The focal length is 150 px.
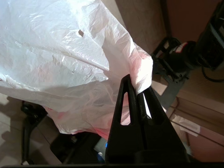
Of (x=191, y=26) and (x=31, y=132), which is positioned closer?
(x=31, y=132)

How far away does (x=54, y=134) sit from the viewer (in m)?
0.536

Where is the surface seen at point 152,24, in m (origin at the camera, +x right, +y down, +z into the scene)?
(0.313, -0.460, 1.159)

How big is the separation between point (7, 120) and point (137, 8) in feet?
3.158

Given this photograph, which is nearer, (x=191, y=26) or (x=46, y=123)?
(x=46, y=123)

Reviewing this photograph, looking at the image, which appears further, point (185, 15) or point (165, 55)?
point (185, 15)

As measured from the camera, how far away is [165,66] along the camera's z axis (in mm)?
468

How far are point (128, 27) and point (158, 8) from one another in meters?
0.369

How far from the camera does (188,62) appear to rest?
403 mm

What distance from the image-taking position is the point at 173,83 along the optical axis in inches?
18.92

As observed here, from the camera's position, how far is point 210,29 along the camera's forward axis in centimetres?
32.1

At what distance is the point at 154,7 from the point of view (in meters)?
1.126

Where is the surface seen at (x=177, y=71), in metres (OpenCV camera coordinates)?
(0.203, -0.039, 0.458)

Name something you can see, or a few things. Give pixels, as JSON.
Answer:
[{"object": "pink-rimmed bag", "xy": [59, 58]}]

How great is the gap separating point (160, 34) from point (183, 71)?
92.8cm

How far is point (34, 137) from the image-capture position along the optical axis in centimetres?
50.1

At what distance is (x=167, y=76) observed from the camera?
0.477 metres

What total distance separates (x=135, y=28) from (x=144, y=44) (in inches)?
6.61
